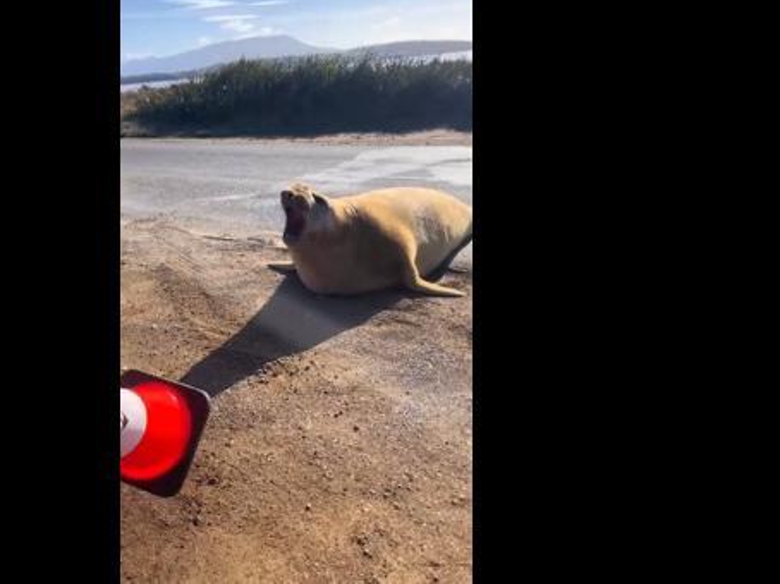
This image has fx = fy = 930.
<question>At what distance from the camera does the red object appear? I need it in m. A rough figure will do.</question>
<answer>It's about 3.4 m away.</answer>
